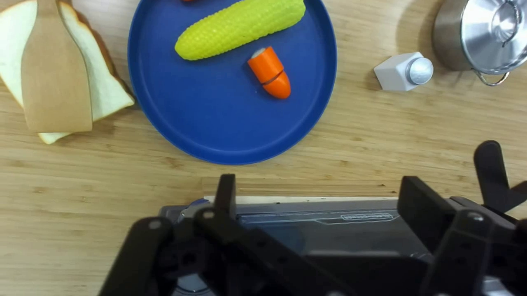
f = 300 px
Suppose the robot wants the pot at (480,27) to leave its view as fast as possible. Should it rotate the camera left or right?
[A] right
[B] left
[B] left
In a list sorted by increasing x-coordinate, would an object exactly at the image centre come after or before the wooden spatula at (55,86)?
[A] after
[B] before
[A] after
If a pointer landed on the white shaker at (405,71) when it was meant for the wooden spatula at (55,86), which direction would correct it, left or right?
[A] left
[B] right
[A] left
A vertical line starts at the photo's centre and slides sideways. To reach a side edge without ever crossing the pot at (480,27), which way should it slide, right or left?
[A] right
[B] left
[B] left
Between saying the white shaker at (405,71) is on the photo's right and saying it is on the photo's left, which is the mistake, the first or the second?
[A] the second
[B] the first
[A] the second
